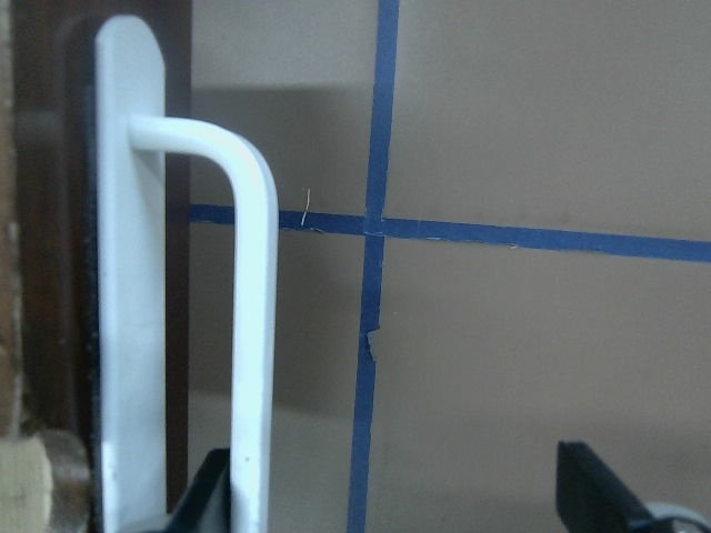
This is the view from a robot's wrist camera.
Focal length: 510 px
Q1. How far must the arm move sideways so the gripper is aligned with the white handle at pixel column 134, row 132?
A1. Left: 6.7 cm

